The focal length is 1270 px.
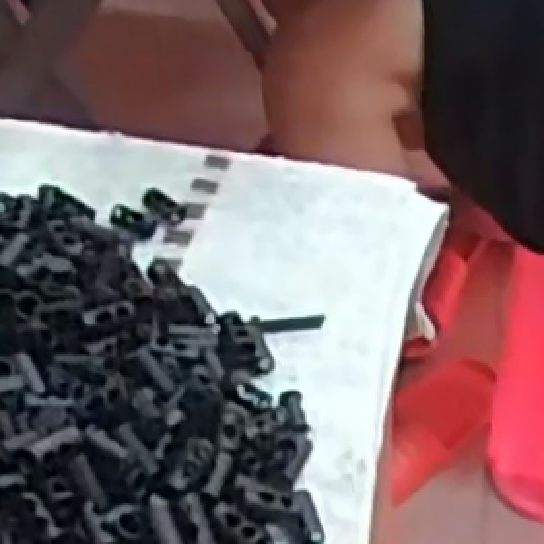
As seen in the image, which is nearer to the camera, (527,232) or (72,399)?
(72,399)

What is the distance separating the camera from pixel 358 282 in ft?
1.619

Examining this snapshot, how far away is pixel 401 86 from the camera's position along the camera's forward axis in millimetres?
826

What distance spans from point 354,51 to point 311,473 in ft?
1.488

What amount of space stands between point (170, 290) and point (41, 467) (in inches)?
4.37

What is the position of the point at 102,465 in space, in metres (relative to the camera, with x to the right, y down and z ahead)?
(-0.050, 0.057, 0.387)

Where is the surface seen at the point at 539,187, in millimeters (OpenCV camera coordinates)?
(175, -55, 825)

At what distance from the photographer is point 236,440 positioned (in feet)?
1.349

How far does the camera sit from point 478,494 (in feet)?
3.502

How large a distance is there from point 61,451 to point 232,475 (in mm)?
53

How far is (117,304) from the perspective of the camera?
445mm

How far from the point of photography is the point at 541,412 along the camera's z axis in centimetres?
101.2

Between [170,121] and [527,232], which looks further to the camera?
[170,121]

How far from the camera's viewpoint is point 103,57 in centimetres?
160.3

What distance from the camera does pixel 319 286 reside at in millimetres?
491

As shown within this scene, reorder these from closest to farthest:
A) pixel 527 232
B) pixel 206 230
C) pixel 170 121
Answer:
1. pixel 206 230
2. pixel 527 232
3. pixel 170 121

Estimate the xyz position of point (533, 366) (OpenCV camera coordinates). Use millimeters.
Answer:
(204, 74, 986)

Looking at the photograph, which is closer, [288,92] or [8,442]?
[8,442]

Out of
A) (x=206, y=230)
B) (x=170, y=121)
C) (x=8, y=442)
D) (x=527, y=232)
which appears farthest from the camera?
(x=170, y=121)

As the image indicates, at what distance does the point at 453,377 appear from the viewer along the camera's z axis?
110.3 centimetres

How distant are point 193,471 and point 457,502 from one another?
708 mm

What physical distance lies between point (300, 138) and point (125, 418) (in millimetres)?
516

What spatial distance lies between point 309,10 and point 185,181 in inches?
12.91
